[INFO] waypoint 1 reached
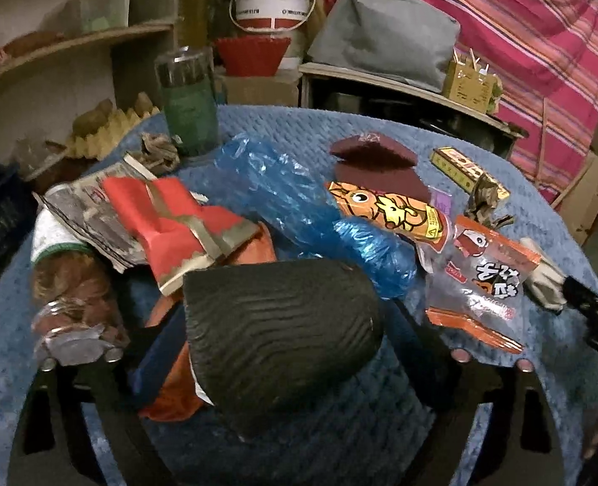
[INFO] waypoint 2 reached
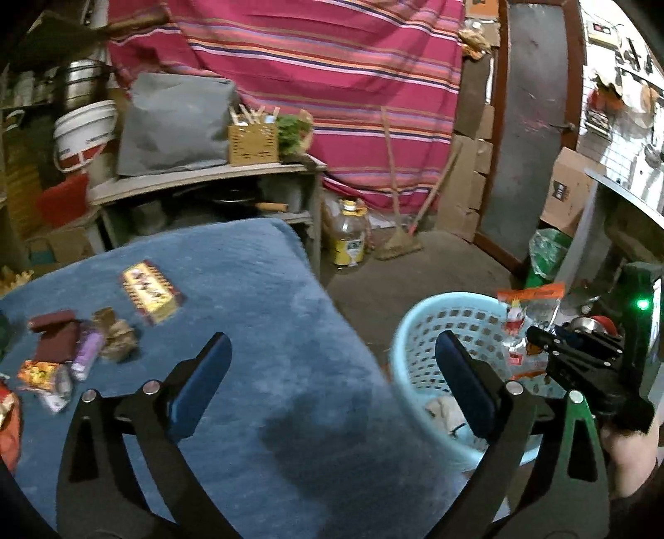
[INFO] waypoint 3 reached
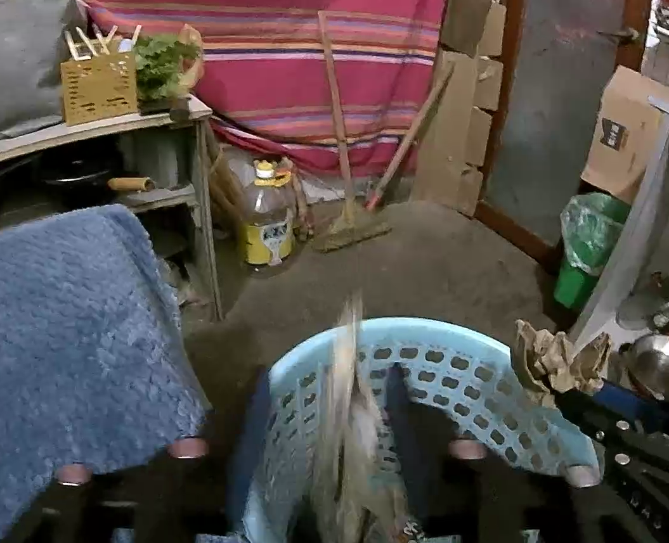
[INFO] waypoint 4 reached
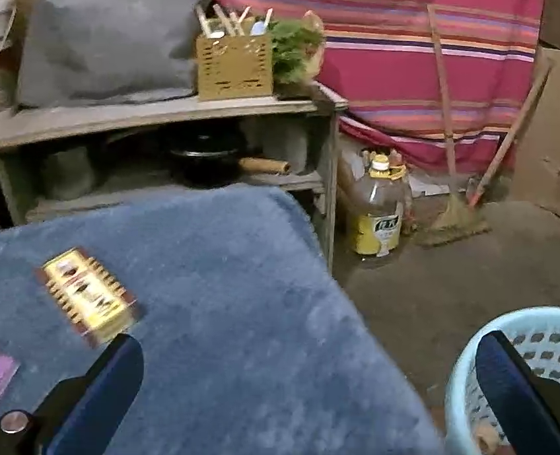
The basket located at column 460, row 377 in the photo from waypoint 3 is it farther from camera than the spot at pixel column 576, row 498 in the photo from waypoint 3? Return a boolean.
true
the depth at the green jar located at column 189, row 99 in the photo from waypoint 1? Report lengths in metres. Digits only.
0.200
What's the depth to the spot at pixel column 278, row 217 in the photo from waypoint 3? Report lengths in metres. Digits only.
1.112
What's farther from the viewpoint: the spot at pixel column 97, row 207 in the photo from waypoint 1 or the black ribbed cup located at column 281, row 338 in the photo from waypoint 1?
spot at pixel column 97, row 207 in the photo from waypoint 1
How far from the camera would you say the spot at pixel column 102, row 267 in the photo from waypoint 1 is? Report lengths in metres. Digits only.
0.118
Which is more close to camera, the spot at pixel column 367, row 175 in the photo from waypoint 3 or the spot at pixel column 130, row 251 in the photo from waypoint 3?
spot at pixel column 130, row 251 in the photo from waypoint 3
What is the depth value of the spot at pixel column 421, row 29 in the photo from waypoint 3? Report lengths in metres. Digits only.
1.265
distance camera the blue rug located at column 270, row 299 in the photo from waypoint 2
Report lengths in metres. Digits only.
0.303
